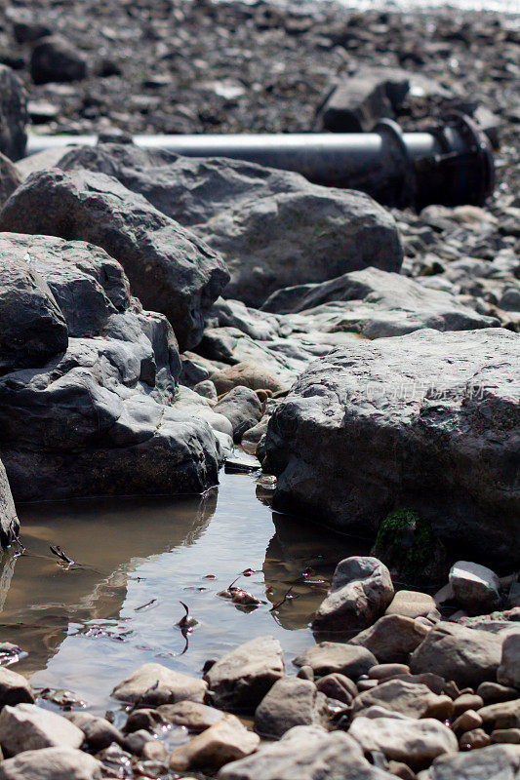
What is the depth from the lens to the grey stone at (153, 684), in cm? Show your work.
Edge pixels: (114, 688), (207, 687)
Real size across the line of sight ≈ 26.9 cm
Size in pixels = sqrt((207 - 114)^2 + (688 - 687)^2) = 93 px
Focal length ≈ 950 px
Depth = focal length * real size / size in pixels = 950 * 26.9 / 93 = 274.8 cm
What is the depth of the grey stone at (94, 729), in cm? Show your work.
Edge pixels: (66, 714), (121, 742)
Real size across the line of sight ≈ 16.5 cm
Size in pixels = sqrt((121 - 66)^2 + (742 - 714)^2) = 62 px
Depth = focal length * real size / size in pixels = 950 * 16.5 / 62 = 252.8 cm
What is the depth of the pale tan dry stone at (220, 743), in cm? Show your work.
Edge pixels: (173, 770), (245, 726)
Real size across the line of sight ≈ 21.8 cm
Size in pixels = sqrt((245 - 173)^2 + (770 - 726)^2) = 84 px
Depth = focal length * real size / size in pixels = 950 * 21.8 / 84 = 246.5 cm
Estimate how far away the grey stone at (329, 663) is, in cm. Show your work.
Edge pixels: (297, 657), (377, 663)
Real size across the line of sight ≈ 24.5 cm
Size in pixels = sqrt((377 - 297)^2 + (663 - 657)^2) = 80 px
Depth = focal length * real size / size in pixels = 950 * 24.5 / 80 = 290.9 cm
